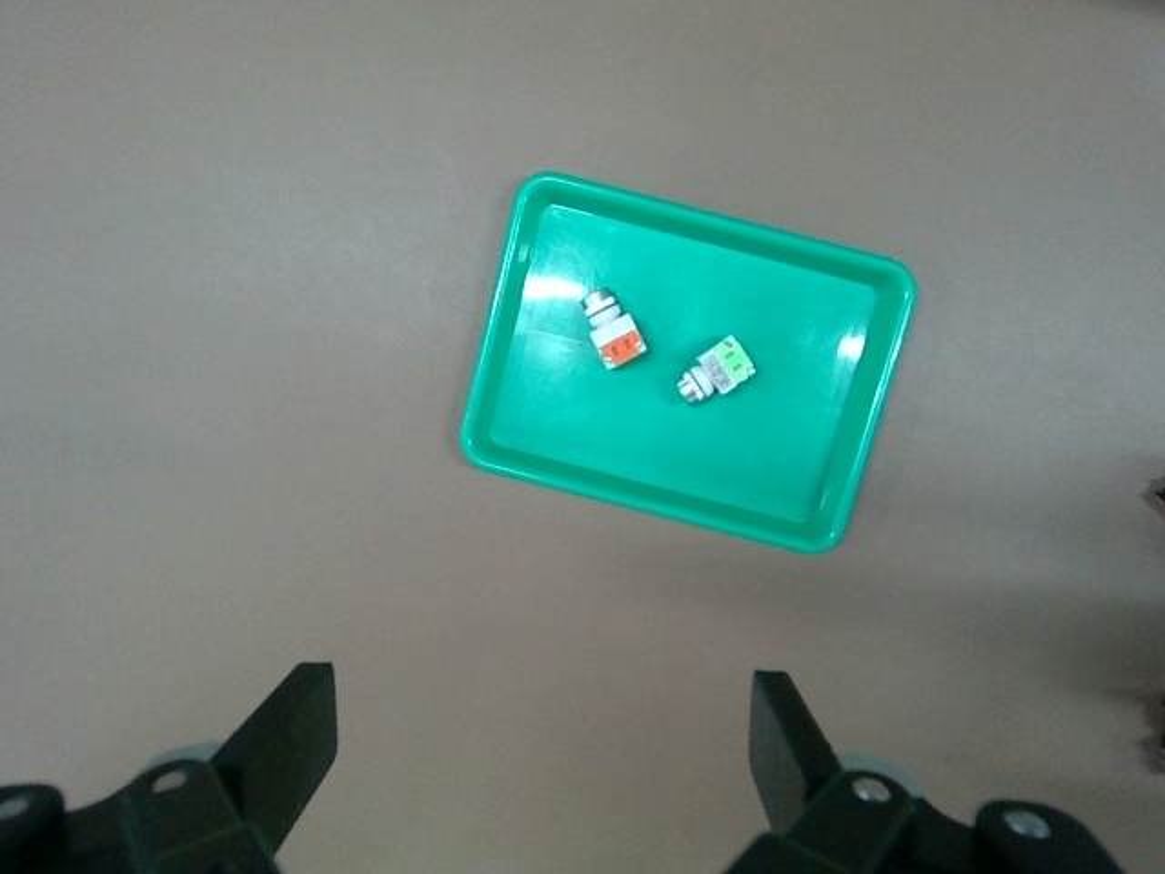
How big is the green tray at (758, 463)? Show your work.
Physical span ≈ 33.5 cm
Edge pixels: (490, 313), (877, 413)
Span in pixels = √((877 − 490)² + (413 − 313)²) = 400 px
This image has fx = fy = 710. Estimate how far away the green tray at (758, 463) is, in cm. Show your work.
Distance from the camera = focal length × physical span / span in pixels = 710 × 33.5 / 400 = 59.5 cm
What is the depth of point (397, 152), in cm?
59.6
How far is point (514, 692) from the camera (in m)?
0.653
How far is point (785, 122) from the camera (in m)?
0.582
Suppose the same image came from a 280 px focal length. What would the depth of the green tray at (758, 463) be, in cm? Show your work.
Distance from the camera = focal length × physical span / span in pixels = 280 × 33.5 / 400 = 23.4 cm
